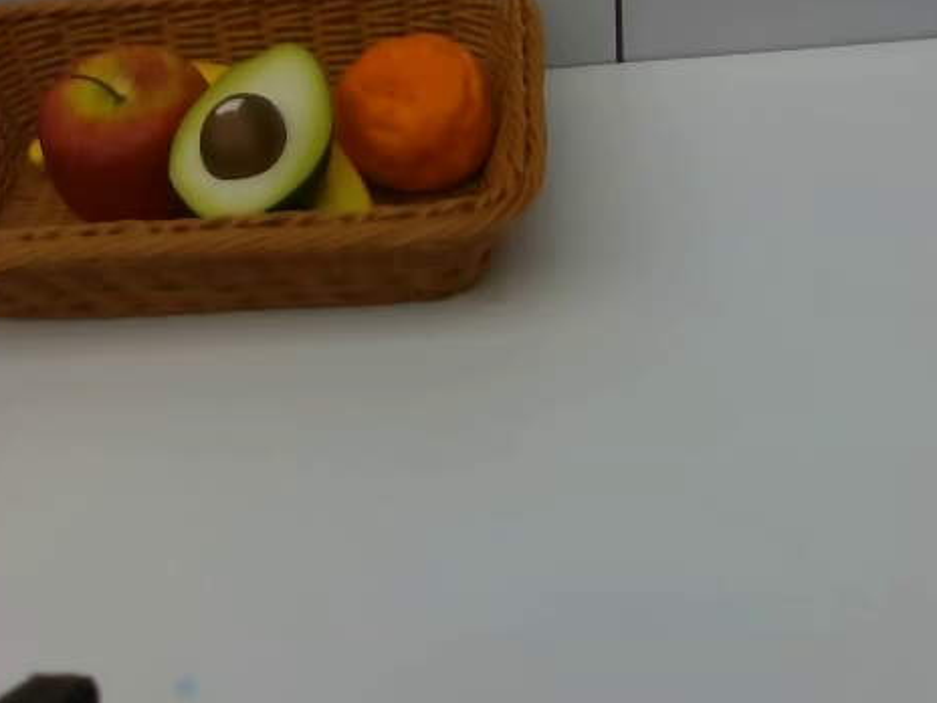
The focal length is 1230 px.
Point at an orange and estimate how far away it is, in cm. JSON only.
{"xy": [414, 106], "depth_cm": 55.3}
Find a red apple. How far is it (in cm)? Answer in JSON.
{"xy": [114, 112], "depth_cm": 53.0}
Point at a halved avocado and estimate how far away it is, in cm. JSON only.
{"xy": [253, 142], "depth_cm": 51.0}
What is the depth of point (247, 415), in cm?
51.6
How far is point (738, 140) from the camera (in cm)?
63.3
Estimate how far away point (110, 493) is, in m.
0.489
